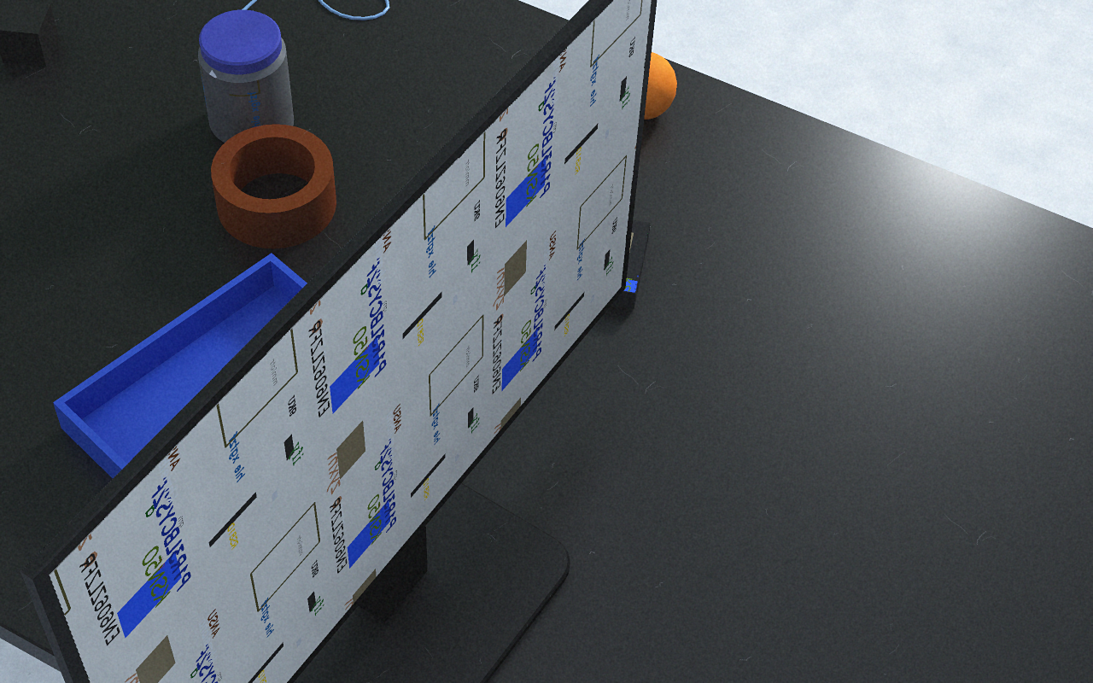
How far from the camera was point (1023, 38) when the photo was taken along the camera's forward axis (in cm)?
300.3

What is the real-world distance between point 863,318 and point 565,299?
35.5 cm

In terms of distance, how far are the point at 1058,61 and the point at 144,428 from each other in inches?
79.53

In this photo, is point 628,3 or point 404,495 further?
point 404,495

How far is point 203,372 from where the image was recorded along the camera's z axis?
147.8 centimetres

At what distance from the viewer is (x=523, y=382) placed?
4.303 ft

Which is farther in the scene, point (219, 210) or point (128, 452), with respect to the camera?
point (219, 210)

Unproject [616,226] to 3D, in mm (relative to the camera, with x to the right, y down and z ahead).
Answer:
(54, -87, 1328)

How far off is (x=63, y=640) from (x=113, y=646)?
0.052 metres

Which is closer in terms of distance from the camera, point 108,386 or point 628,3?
point 628,3

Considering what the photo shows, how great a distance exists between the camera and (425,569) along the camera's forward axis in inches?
53.35

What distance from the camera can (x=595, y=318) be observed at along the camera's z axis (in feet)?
4.567

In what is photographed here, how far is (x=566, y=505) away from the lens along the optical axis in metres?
1.413

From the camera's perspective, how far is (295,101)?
168.2 centimetres

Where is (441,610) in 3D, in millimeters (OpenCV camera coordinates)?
(-80, 206, 1339)

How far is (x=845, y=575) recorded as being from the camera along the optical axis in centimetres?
138.2

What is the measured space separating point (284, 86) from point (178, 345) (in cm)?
27.3
